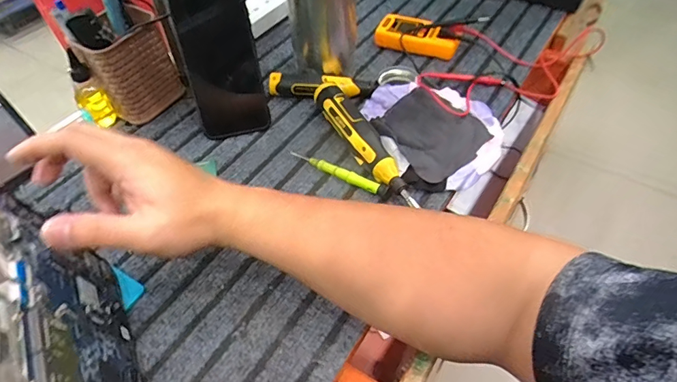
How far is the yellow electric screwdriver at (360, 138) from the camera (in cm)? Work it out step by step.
Edge pixels: (323, 82), (416, 208)
Physical size across the line of sight ≈ 17.4 cm
Size in the image = √((416 − 323)² + (208 − 82)²) = 157 px
Focal length ≈ 450 px
Distance from the camera = focal length × physical size ÷ size in the image = 450 × 17.4 ÷ 157 = 49.9 cm
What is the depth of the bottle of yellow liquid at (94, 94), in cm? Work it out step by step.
Edge pixels: (67, 48), (111, 127)
Physical size across the line of sight ≈ 10.6 cm
Size in the image = √((111 − 67)² + (127 − 48)²) = 90 px
Distance from the camera = focal length × physical size ÷ size in the image = 450 × 10.6 ÷ 90 = 53.0 cm
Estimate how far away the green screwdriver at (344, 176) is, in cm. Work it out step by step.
Edge pixels: (292, 151), (385, 193)
Physical size across the line of sight ≈ 11.2 cm
Size in the image = √((385 − 292)² + (193 − 151)²) = 102 px
Distance from the camera = focal length × physical size ÷ size in the image = 450 × 11.2 ÷ 102 = 49.4 cm
